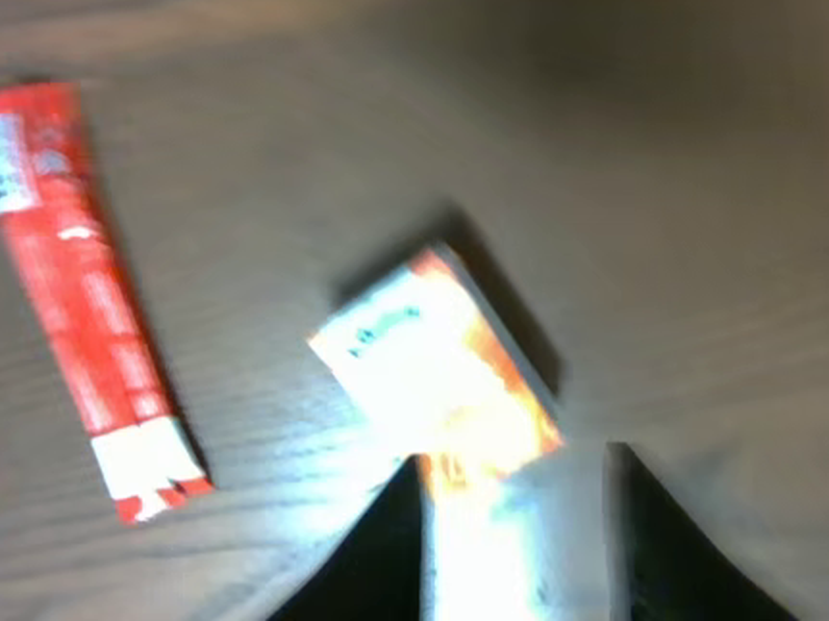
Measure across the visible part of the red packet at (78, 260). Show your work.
Actual size ≈ 15.4 cm
Edge pixels: (5, 89), (182, 503)
Size in the image = √((182 - 5)² + (503 - 89)²) = 450 px
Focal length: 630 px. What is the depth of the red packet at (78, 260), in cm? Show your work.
Depth = focal length × actual size / size in the image = 630 × 15.4 / 450 = 21.6 cm
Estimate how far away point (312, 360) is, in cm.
22.6
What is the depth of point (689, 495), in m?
0.24
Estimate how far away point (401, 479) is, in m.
0.08
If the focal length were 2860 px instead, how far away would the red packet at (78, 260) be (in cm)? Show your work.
Depth = focal length × actual size / size in the image = 2860 × 15.4 / 450 = 97.9 cm
